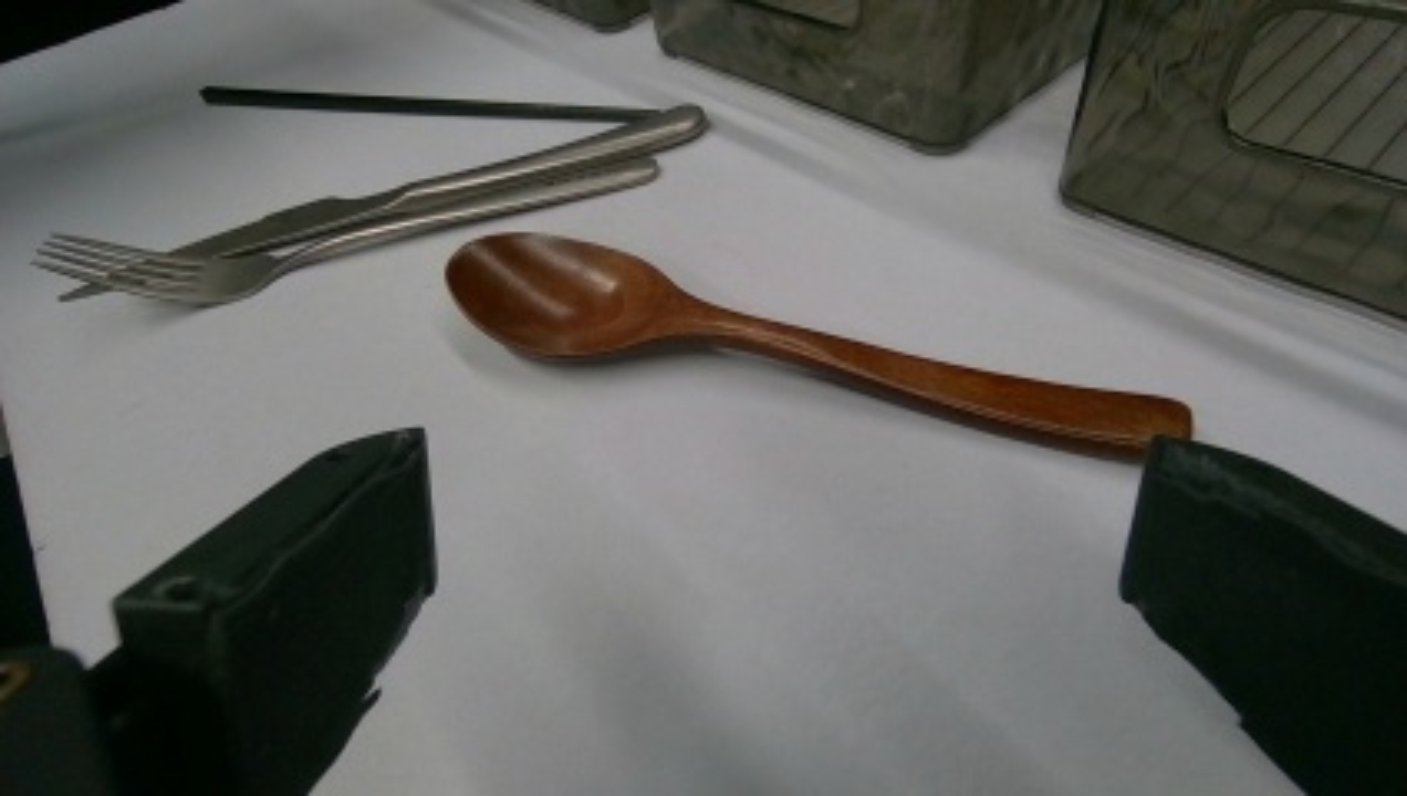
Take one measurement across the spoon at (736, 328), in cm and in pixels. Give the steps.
Physical size ≈ 17.6 cm
Opposite edges: (448, 279), (1187, 407)
Size in pixels = √((1187 − 448)² + (407 − 279)²) = 750 px
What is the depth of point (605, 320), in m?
0.18
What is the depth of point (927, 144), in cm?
22.4
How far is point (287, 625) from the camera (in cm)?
6.1
